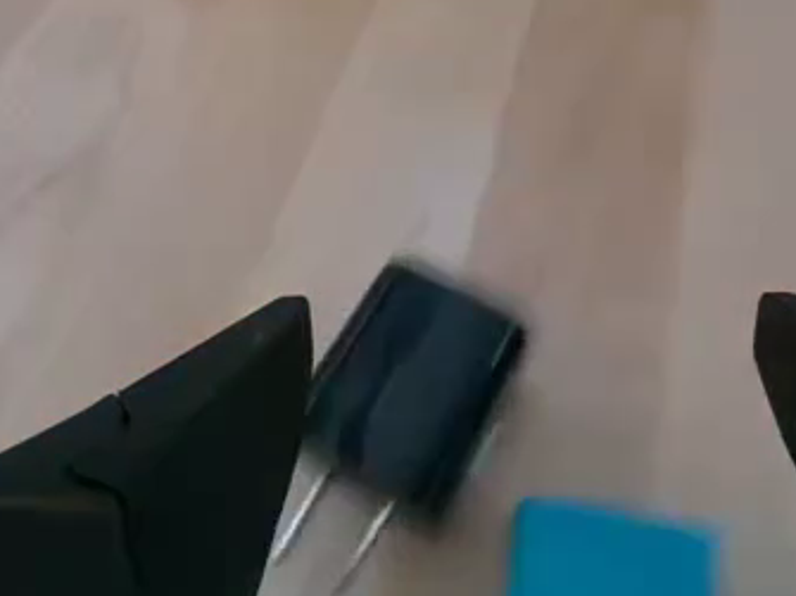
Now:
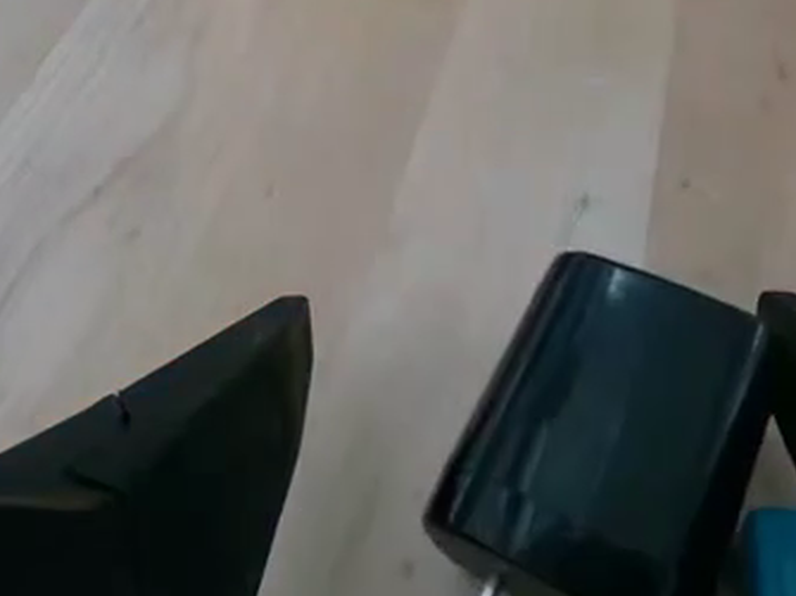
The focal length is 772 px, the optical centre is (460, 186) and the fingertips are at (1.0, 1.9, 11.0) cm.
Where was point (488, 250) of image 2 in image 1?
[346, 257]
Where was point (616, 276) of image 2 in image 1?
[421, 290]
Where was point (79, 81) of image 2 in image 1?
[29, 96]
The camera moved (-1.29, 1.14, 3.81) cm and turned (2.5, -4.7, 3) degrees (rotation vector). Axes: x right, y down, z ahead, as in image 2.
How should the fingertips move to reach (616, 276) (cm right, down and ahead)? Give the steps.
In image 1: (421, 290)
Lens distortion: small
Without the rotation = (421, 290) rotated by (-2.5, 4.7, -3) degrees = (491, 325)
Parallax in x = 491 − 616 = -125 px
Pixels from centre = 491 − 460 = 31 px
Depth = (focal length × move right − pixels from centre × move ahead) ÷ parallax = (772 × (-1.29) − 31 × 3.81) ÷ (-125) = (-995.88 − 118.11) ÷ (-125) = -1113.99 ÷ (-125) = 8.9 cm
Right of the camera = (x − centre x) × depth ÷ focal length = (616 − 460) × 8.9 ÷ 772 = 1.8 cm
Down from the camera = (y − centre y) × depth ÷ focal length = (276 − 186) × 8.9 ÷ 772 = 1.0 cm
Offset = (right, down, depth) − fingertips = (1.8, 1.0, 8.9) − (1.0, 1.9, 11.0) = (0.8, -0.9, -2.1) cm
Between the fingers? maybe
